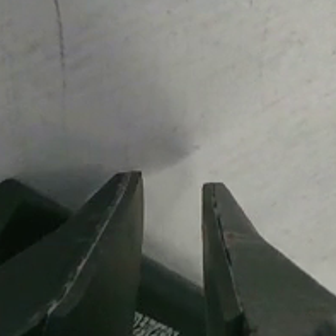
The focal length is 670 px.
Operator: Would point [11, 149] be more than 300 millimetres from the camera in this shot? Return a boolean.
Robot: false
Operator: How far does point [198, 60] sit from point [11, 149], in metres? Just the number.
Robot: 0.045
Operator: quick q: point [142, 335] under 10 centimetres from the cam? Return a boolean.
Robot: false
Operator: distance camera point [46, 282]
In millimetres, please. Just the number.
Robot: 90
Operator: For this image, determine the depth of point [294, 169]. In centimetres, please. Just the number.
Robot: 18.5
